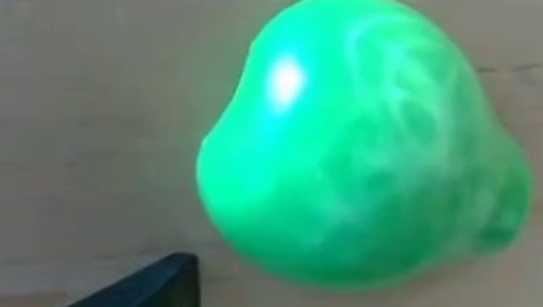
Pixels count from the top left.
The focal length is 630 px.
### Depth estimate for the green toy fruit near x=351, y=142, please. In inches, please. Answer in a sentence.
The green toy fruit near x=351, y=142 appears at a camera distance of 3.2 inches.

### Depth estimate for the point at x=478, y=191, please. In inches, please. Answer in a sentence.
The point at x=478, y=191 appears at a camera distance of 3.6 inches.

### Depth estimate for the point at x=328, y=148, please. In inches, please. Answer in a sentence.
The point at x=328, y=148 appears at a camera distance of 3.3 inches.

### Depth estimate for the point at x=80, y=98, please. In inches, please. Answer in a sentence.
The point at x=80, y=98 appears at a camera distance of 3.7 inches.

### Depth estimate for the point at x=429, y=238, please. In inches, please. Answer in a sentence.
The point at x=429, y=238 appears at a camera distance of 3.5 inches.

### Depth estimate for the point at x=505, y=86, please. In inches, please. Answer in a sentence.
The point at x=505, y=86 appears at a camera distance of 4.2 inches.

